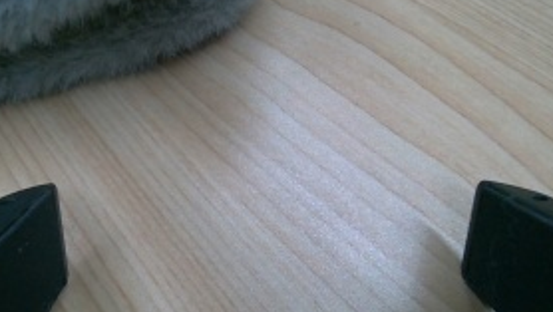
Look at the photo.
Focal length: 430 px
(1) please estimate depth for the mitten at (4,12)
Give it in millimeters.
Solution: 93 mm.
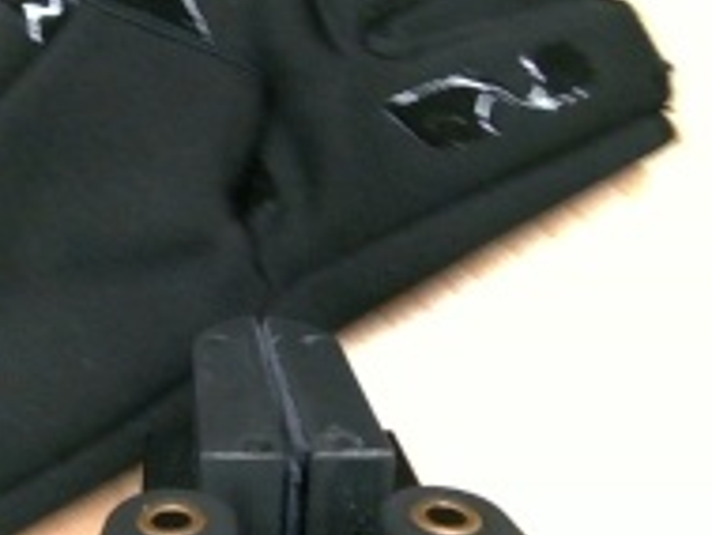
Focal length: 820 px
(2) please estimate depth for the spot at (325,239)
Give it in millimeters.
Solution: 127 mm.
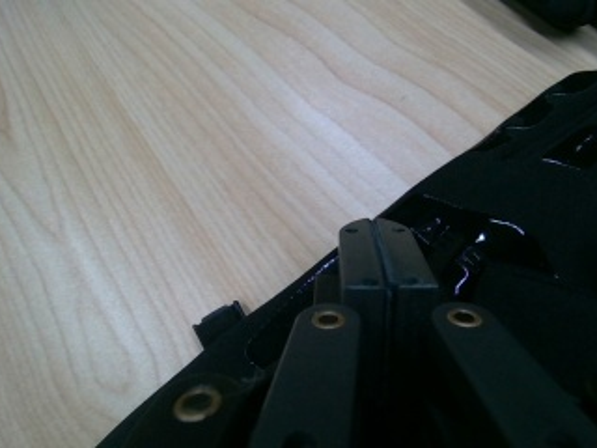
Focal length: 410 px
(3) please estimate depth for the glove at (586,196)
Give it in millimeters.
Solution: 98 mm.
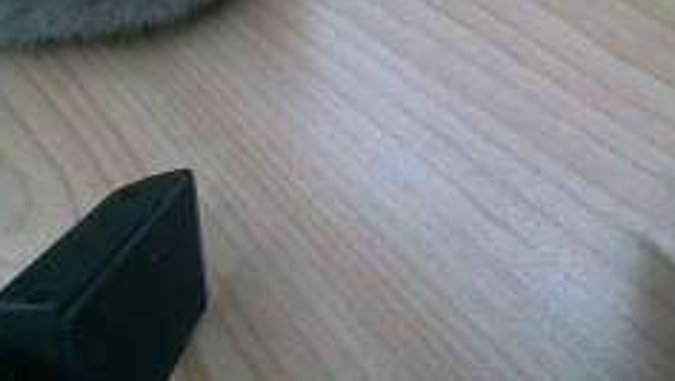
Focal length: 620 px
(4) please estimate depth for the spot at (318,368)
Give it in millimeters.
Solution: 99 mm.
